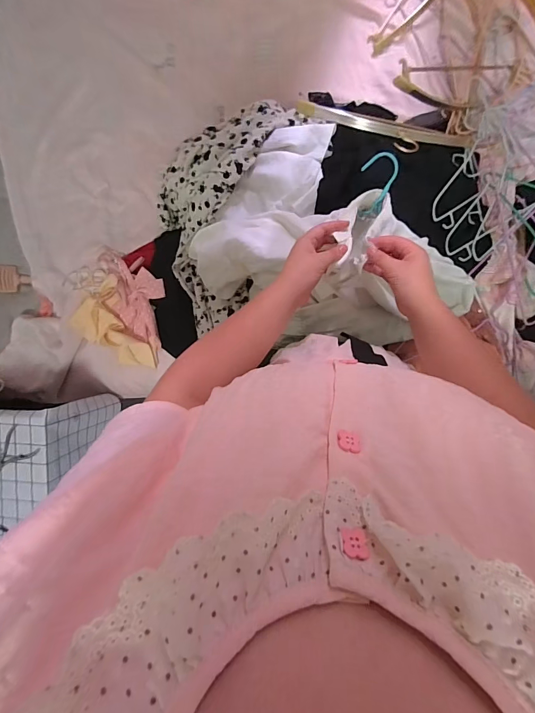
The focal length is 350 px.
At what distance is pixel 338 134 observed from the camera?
2.269 feet

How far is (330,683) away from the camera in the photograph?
150 millimetres

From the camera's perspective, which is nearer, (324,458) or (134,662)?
(134,662)

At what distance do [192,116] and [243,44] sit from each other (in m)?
0.198

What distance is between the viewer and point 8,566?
0.177m

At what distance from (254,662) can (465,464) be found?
15.6 centimetres

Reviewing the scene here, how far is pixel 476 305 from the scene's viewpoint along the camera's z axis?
0.764 metres

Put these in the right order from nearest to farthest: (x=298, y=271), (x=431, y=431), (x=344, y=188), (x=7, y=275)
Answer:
(x=431, y=431), (x=298, y=271), (x=344, y=188), (x=7, y=275)

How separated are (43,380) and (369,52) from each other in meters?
1.125

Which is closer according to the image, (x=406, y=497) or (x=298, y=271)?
(x=406, y=497)

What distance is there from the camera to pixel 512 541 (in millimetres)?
182

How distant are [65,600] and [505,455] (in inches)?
9.91

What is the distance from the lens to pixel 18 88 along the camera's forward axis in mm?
853

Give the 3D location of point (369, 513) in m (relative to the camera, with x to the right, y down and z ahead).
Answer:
(0.056, 0.087, 0.193)

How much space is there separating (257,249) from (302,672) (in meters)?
0.542

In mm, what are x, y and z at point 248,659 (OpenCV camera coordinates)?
(-8, 130, 150)

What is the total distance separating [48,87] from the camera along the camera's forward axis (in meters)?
0.857

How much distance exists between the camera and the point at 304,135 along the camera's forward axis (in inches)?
25.62

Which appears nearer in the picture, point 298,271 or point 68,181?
point 298,271

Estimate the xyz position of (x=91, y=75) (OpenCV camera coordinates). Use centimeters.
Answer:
(-43.2, -69.2, 85.9)

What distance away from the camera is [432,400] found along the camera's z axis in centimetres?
25.0

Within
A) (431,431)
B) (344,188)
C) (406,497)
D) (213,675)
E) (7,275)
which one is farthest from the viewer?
(7,275)

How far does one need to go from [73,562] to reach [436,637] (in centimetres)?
17.4
